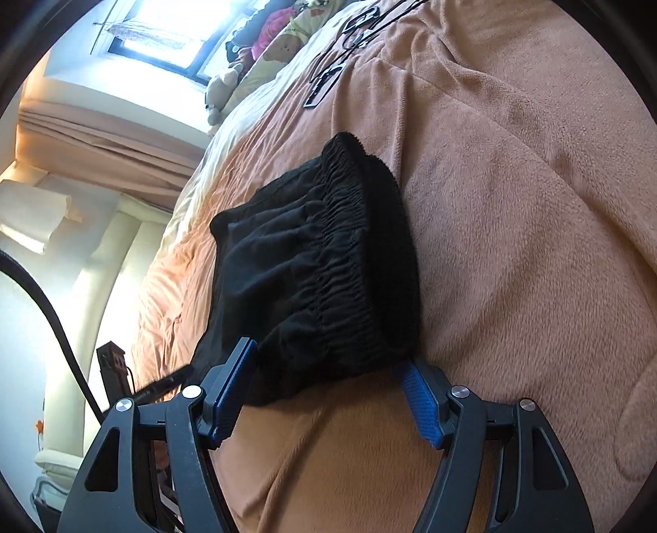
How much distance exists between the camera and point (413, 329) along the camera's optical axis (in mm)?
117

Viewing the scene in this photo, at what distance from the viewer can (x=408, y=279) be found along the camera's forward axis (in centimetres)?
12.9

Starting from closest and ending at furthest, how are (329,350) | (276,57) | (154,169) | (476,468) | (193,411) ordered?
(476,468), (193,411), (329,350), (276,57), (154,169)

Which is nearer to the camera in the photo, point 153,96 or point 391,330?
point 391,330

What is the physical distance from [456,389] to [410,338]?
43mm

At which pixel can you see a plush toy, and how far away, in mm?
(221,94), 894 mm

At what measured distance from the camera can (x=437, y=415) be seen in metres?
0.07

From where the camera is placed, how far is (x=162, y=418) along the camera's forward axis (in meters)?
0.06

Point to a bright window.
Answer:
(164, 37)

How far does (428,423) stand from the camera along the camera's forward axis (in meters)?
0.07

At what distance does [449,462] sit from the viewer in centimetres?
4.7

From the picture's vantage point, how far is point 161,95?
0.95 metres

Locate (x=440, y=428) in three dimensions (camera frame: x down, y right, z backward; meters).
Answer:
(0.046, 0.035, -0.063)

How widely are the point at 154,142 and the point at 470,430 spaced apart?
60.89 inches

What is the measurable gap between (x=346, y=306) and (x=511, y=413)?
0.08m

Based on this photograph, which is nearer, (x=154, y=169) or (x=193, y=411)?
(x=193, y=411)

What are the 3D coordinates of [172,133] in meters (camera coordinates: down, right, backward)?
(-0.766, -0.825, -1.048)

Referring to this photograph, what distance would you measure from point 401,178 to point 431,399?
139 millimetres

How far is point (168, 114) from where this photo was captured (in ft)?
3.13
